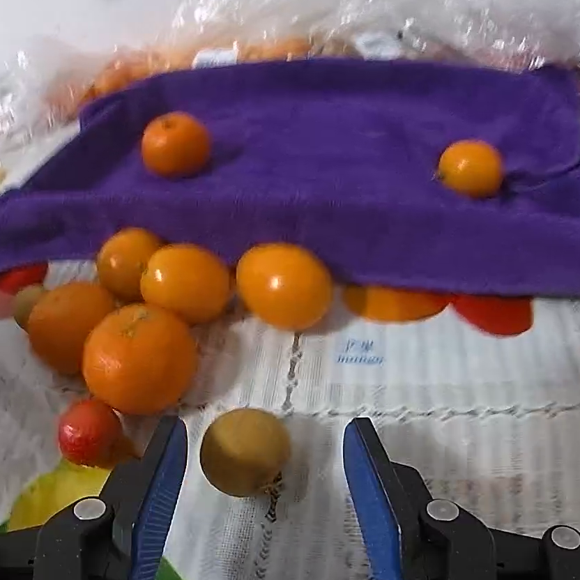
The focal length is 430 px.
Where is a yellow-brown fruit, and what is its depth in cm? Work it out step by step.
Location: (245, 451)
Edges: (207, 429), (281, 473)
Size in the image = √((281 − 207)² + (473 − 429)²) = 86 px
Physical size ≈ 2.4 cm
Distance from the camera = focal length × physical size / size in the image = 430 × 2.4 / 86 = 12.0 cm
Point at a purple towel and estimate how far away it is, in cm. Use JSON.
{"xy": [325, 178], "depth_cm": 22.6}
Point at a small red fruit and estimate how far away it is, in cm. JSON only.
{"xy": [88, 433], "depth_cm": 12.8}
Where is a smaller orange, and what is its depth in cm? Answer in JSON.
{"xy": [470, 167], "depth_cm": 18.0}
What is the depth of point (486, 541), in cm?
6.0
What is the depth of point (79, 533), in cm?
6.6
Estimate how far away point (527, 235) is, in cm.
13.8
